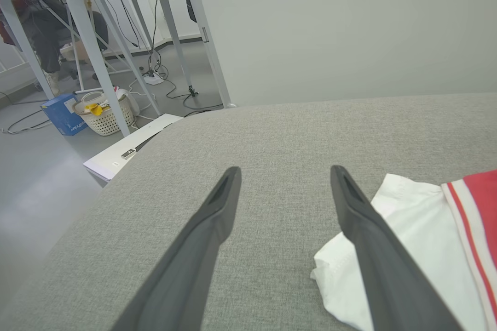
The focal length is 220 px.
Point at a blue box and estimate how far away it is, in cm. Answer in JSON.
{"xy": [57, 107], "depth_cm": 106.0}
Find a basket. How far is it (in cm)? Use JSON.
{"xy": [102, 123], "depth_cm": 102.1}
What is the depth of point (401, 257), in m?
0.063
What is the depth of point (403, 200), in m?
0.184
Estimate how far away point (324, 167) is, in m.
0.227
